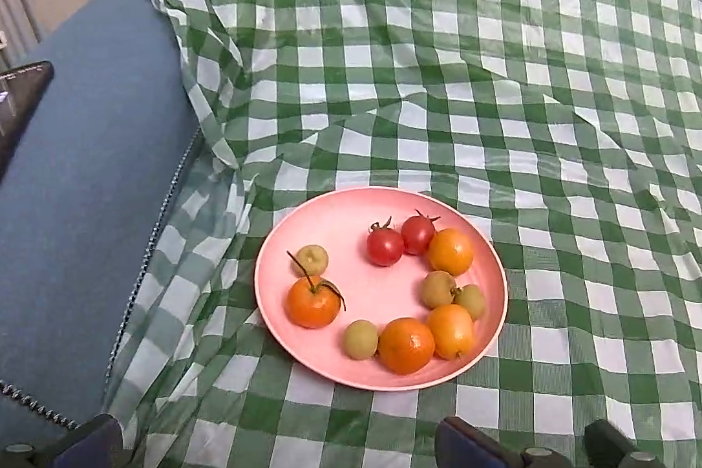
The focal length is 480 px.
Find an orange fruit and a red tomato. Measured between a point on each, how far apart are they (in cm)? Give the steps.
Orange fruit: at (407, 342), depth ~ 31.7 cm
Red tomato: at (385, 247), depth ~ 37.8 cm
Gap across the image ~ 7.2 cm
Depth gap = 37.8 - 31.7 = 6.1 cm
Total distance = sqrt(gap across the image**2 + depth gap**2) = sqrt(7.2**2 + 6.1**2) = 9.4 cm
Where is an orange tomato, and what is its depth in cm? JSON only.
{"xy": [450, 322], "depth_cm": 32.4}
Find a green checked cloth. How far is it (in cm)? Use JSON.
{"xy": [579, 60], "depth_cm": 48.7}
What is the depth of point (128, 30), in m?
0.405
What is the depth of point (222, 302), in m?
0.376
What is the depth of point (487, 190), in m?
0.440
